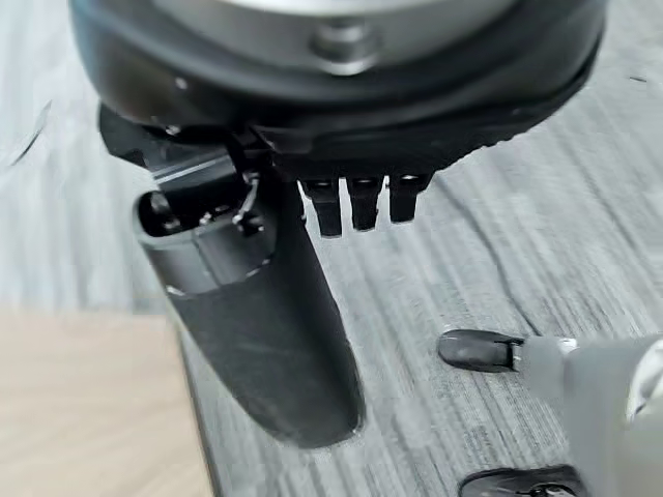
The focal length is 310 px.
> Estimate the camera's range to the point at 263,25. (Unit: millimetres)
Roughly 47 mm from the viewpoint.
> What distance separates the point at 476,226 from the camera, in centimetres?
Around 56.9 cm.
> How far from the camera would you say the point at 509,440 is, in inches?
I'd say 19.4 in.
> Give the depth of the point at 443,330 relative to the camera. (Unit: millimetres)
Looks like 546 mm.
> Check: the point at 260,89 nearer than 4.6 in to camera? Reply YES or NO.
YES
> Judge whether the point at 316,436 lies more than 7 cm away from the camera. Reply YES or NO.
YES
